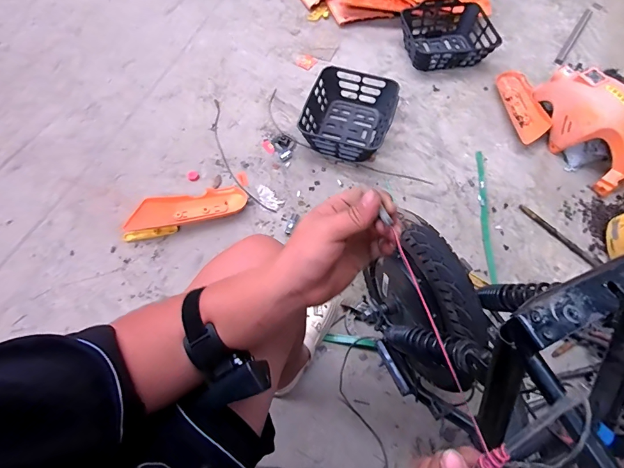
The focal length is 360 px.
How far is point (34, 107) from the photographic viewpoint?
4.350 feet

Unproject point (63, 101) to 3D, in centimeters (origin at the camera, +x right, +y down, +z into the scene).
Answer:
(-91.6, -48.9, 134.3)

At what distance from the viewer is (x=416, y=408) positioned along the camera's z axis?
0.901 meters

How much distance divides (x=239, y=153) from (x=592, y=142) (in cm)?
117.0

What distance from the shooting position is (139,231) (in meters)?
1.085

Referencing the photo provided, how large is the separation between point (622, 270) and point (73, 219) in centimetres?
128.8

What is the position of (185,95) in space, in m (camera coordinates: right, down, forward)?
(-0.487, -0.533, 1.403)

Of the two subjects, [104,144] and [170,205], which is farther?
[104,144]

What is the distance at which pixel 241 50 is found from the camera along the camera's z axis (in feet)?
4.973

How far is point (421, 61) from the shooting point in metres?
1.426

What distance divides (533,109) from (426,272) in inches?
42.54

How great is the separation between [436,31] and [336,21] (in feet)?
1.443

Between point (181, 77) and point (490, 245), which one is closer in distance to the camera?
point (490, 245)

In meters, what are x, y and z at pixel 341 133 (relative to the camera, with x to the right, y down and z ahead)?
(0.105, -0.353, 1.284)

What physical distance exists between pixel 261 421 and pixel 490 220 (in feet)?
3.141

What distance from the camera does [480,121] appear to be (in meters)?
1.341

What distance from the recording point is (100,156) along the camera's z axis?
125.4 cm

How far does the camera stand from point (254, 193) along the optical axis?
117.4 centimetres

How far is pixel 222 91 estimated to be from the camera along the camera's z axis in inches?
55.72

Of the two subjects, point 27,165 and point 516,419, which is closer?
point 516,419

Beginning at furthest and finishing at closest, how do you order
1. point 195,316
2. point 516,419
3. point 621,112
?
1. point 621,112
2. point 516,419
3. point 195,316

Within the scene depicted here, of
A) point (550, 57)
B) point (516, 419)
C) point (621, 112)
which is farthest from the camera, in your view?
point (550, 57)

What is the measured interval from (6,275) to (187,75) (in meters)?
0.933
